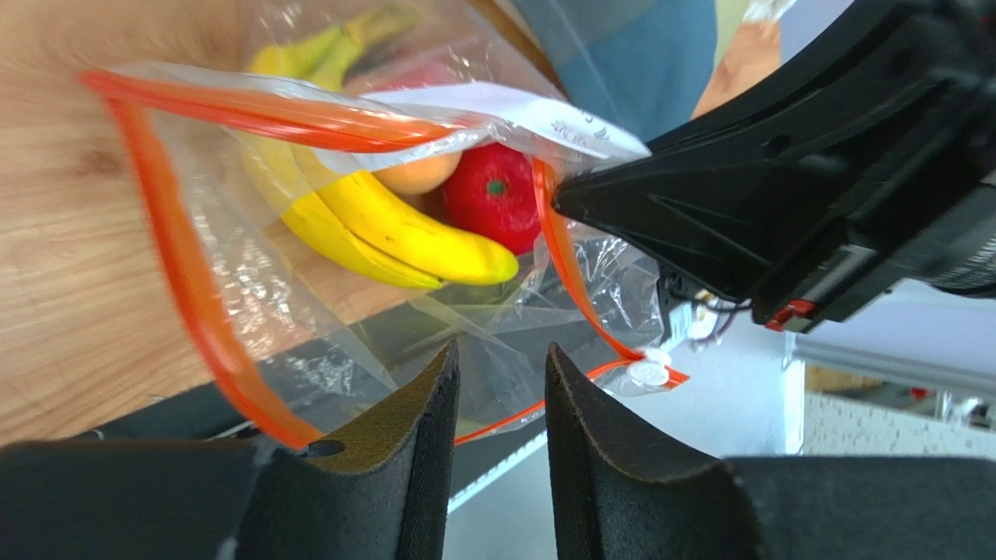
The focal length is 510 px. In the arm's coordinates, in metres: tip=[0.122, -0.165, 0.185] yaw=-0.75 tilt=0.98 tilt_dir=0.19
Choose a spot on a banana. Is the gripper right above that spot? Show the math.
Banana: pixel (385, 234)
Where the gripper would land: (293, 281)
Offset right in the image ≈ 0.021 m
Offset up in the image ≈ 0.029 m
Image right, in the arm's axes = (cos(yaw), sin(yaw)) = (cos(-0.75), sin(-0.75)) = (0.732, -0.682)
Image up, in the arm's axes = (-sin(yaw), cos(yaw)) = (0.682, 0.732)
Move = offset right × image right + offset up × image up = 0.021 × (0.732, -0.682) + 0.029 × (0.682, 0.732) = (0.035, 0.007) m
New position = tip + move = (0.122, -0.165) + (0.035, 0.007) = (0.157, -0.158) m
Distance to move = √(0.035² + 0.007²) = 0.036 m
Lined up (within 0.02 m)? 0.036 ≥ 0.02, so no
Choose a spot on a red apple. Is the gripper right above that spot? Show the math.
Red apple: pixel (496, 199)
Where the gripper would land: (293, 281)
Offset right in the image ≈ 0.096 m
Offset up in the image ≈ 0.048 m
Image right, in the arm's axes = (cos(yaw), sin(yaw)) = (cos(-0.75), sin(-0.75)) = (0.732, -0.682)
Image up, in the arm's axes = (-sin(yaw), cos(yaw)) = (0.682, 0.732)
Move = offset right × image right + offset up × image up = 0.096 × (0.732, -0.682) + 0.048 × (0.682, 0.732) = (0.103, -0.030) m
New position = tip + move = (0.122, -0.165) + (0.103, -0.030) = (0.225, -0.195) m
Distance to move = √(0.103² + (-0.030)²) = 0.107 m
Lined up (within 0.02 m)? 0.107 ≥ 0.02, so no
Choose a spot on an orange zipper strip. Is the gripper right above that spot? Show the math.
Orange zipper strip: pixel (233, 107)
Where the gripper would land: (293, 281)
Offset right in the image ≈ -0.061 m
Offset up in the image ≈ 0.065 m
Image right, in the arm's axes = (cos(yaw), sin(yaw)) = (cos(-0.75), sin(-0.75)) = (0.732, -0.682)
Image up, in the arm's axes = (-sin(yaw), cos(yaw)) = (0.682, 0.732)
Move = offset right × image right + offset up × image up = -0.061 × (0.732, -0.682) + 0.065 × (0.682, 0.732) = (0.000, 0.089) m
New position = tip + move = (0.122, -0.165) + (0.000, 0.089) = (0.122, -0.076) m
Distance to move = √(0.000² + 0.089²) = 0.089 m
Lined up (within 0.02 m)? 0.089 ≥ 0.02, so no
